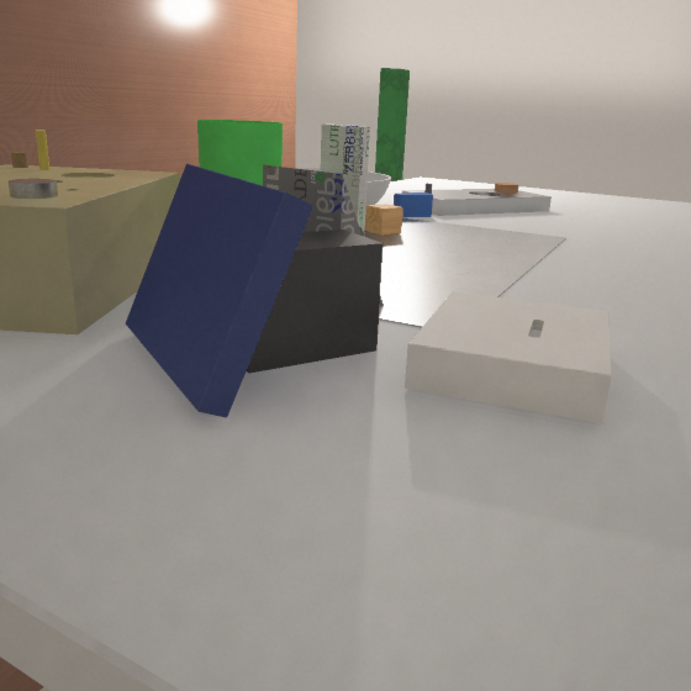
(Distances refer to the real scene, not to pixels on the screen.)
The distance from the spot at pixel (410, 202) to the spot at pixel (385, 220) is 6 inches.
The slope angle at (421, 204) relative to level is 90 degrees.
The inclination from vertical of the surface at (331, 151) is 0 degrees.
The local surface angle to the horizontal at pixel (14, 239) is 90 degrees.
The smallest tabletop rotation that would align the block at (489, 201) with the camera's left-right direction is 26 degrees.
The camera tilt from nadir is 70 degrees.
